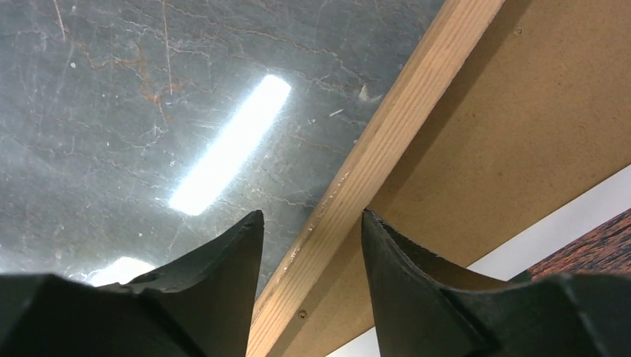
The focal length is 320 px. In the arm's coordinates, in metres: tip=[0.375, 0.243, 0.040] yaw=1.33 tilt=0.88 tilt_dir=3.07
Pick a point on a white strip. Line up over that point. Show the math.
White strip: pixel (603, 202)
Going straight down, the gripper lands at: (315, 214)
Gap right in the image ≈ 0.130 m
Gap up in the image ≈ 0.006 m
Image right, in the arm's axes = (cos(yaw), sin(yaw)) = (cos(1.33), sin(1.33)) = (0.238, 0.971)
Image up, in the arm's axes = (-sin(yaw), cos(yaw)) = (-0.971, 0.238)
Move = gap right × image right + gap up × image up = 0.130 × (0.238, 0.971) + 0.006 × (-0.971, 0.238) = (0.025, 0.128) m
New position = tip + move = (0.375, 0.243) + (0.025, 0.128) = (0.400, 0.371) m
Length of the move = √(0.025² + 0.128²) = 0.130 m
Lined up before moving (within 0.02 m)? 0.130 ≥ 0.02, so no
